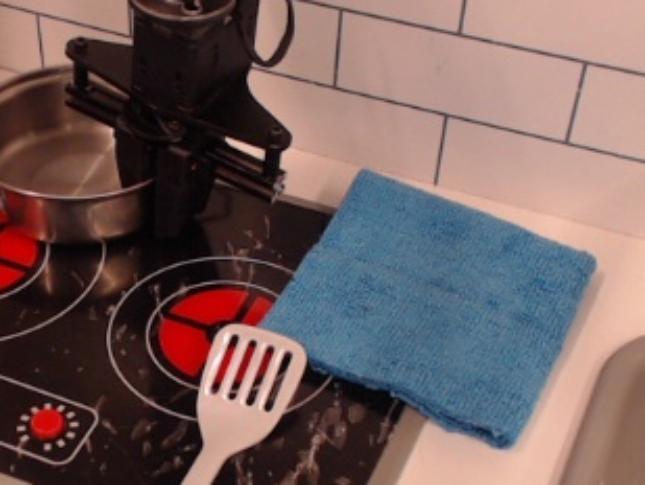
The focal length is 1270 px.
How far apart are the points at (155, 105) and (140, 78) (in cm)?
1.2
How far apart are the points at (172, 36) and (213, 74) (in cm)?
2.5
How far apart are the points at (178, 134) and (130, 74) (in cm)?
3.0
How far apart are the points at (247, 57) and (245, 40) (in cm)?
0.9
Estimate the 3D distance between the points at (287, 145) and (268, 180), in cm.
1.9
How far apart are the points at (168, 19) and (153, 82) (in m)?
0.037
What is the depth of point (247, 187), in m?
0.490
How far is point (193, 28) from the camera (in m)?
0.450
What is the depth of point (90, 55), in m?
0.502
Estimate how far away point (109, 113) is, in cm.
51.0
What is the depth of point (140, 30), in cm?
46.4
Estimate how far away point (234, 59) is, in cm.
48.5
